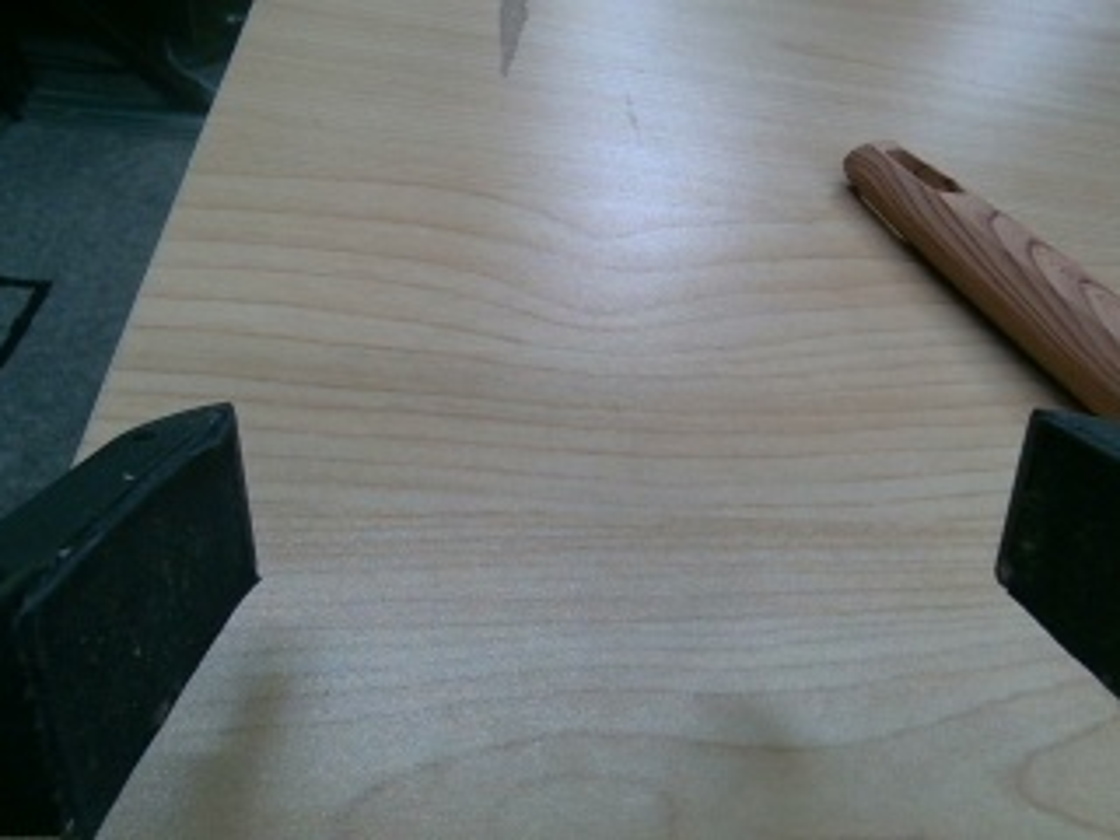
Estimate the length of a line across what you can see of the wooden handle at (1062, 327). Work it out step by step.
True size ≈ 2.0 cm
Edges: (1037, 360), (1097, 282)
Size in the image = √((1097 − 1037)² + (360 − 282)²) = 98 px
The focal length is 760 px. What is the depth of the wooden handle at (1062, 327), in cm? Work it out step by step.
Depth = focal length × true size / size in the image = 760 × 2.0 / 98 = 15.5 cm
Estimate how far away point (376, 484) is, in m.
0.126
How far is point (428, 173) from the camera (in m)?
0.177
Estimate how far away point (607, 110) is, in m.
0.204
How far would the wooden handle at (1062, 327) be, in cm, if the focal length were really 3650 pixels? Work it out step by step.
Depth = focal length × true size / size in the image = 3650 × 2.0 / 98 = 74.5 cm
